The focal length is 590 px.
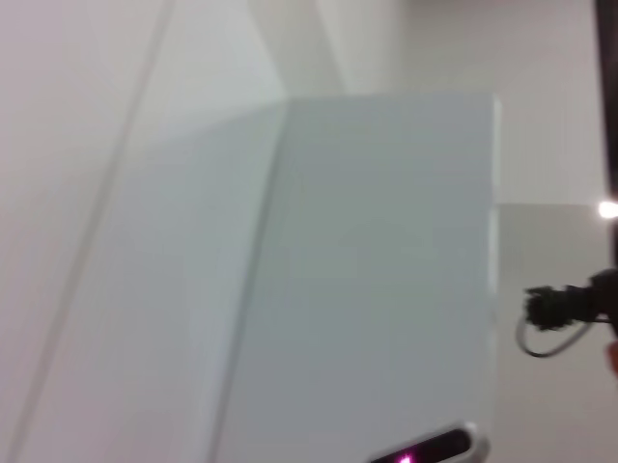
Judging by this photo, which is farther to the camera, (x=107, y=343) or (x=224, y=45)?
(x=224, y=45)

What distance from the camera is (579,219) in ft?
6.43

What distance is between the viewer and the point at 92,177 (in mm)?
633

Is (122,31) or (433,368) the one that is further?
(433,368)

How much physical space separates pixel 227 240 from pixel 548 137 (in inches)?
60.42

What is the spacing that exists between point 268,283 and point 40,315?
45.8cm

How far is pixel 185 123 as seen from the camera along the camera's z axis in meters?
0.80

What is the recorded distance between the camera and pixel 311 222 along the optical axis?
1.01 m

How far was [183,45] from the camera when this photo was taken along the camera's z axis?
0.80 meters

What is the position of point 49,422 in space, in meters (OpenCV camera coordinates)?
(-0.247, 0.184, 0.580)

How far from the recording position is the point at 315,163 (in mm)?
1060

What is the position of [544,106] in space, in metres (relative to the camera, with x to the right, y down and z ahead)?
(0.853, -0.452, 2.099)

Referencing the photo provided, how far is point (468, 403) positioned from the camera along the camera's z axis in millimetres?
822

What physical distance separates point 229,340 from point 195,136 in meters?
0.32

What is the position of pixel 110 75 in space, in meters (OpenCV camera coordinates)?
(-0.214, -0.177, 0.660)

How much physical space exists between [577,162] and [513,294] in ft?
1.67

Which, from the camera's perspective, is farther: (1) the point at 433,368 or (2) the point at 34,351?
(1) the point at 433,368

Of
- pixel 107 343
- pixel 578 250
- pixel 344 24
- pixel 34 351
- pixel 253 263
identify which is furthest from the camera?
pixel 578 250

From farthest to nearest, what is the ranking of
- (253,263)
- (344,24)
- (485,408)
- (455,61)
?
(455,61) > (344,24) > (253,263) > (485,408)

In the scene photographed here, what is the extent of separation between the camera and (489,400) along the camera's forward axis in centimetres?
81.6

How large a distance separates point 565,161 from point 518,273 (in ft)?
1.39

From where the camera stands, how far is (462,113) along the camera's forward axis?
1.03m

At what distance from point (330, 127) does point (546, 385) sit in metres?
1.17
